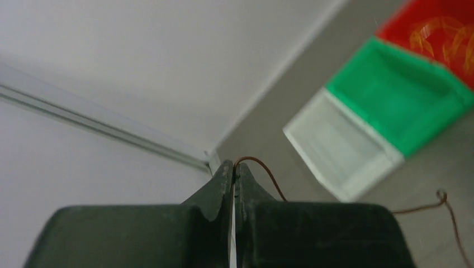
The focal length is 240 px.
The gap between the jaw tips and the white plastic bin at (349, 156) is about 388 mm.
